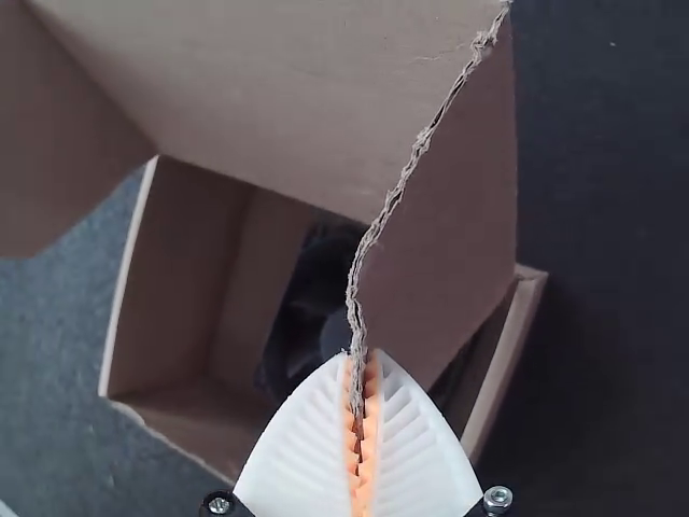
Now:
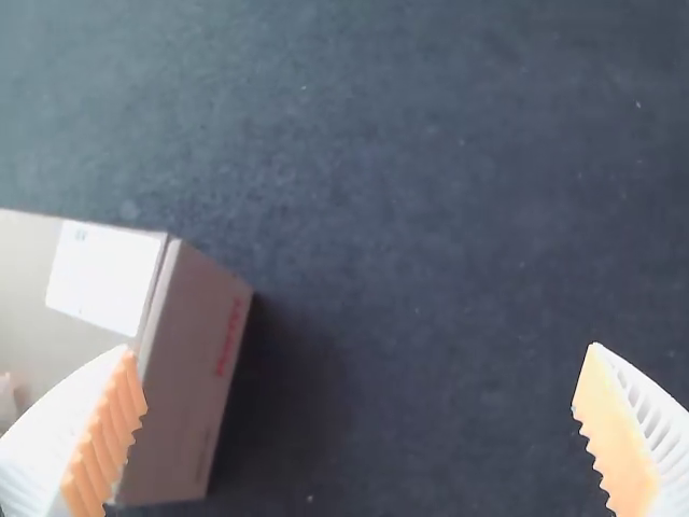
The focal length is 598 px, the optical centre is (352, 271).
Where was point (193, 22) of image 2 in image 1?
out of view
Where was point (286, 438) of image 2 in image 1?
[552, 461]
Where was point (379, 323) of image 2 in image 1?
[670, 360]
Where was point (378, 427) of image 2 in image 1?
[642, 462]
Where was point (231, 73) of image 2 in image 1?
out of view
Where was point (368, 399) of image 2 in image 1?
[641, 434]
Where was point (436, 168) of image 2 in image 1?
out of view
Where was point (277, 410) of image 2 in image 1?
[549, 431]
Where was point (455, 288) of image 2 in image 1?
out of view
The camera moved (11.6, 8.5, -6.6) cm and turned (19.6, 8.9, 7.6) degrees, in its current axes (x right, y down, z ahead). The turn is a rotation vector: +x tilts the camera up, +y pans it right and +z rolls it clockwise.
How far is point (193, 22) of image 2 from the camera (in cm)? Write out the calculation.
In image 1: out of view, so can't triangulate
Depth by eye ≈ 42.7 cm
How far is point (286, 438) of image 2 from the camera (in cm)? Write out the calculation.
In image 1: (552, 461)
Lens distortion: too large to triangulate
Depth by eye ≈ 30.8 cm
